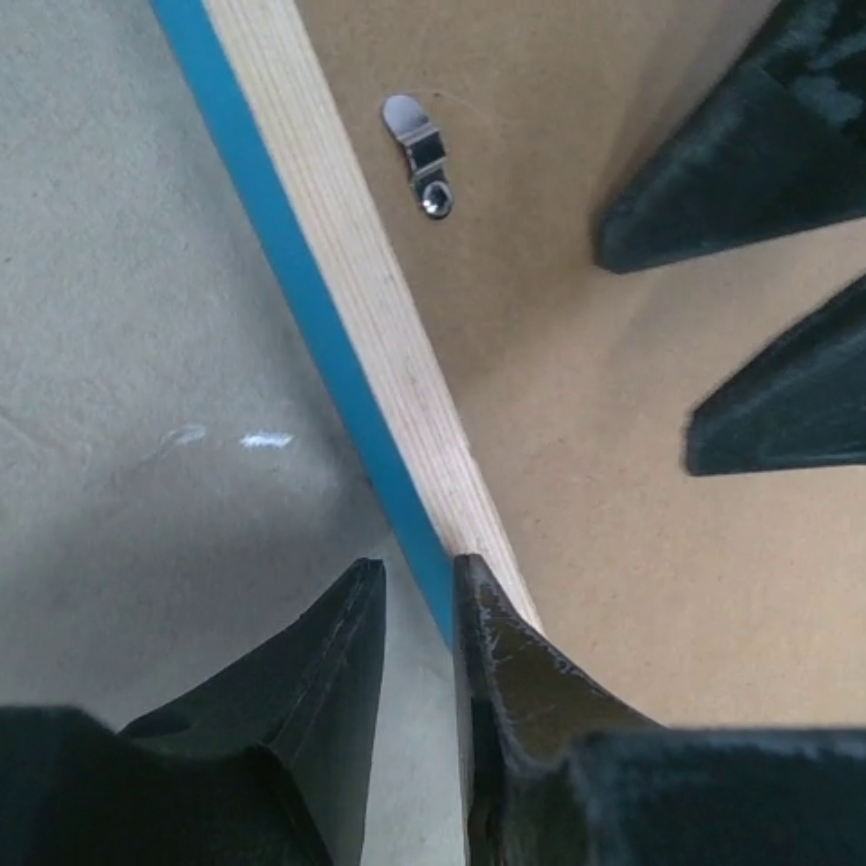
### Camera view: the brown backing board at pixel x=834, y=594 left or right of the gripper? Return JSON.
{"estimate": "right"}

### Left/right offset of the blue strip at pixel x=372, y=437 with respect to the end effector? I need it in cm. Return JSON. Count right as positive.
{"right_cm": -0.9}

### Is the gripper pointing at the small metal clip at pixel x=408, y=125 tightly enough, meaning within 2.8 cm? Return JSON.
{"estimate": false}

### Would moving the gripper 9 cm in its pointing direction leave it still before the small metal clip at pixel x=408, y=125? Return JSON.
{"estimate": false}

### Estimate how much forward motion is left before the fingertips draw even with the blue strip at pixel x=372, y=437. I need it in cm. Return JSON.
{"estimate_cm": 1.8}

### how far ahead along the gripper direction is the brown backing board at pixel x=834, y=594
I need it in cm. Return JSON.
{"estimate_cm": 4.7}

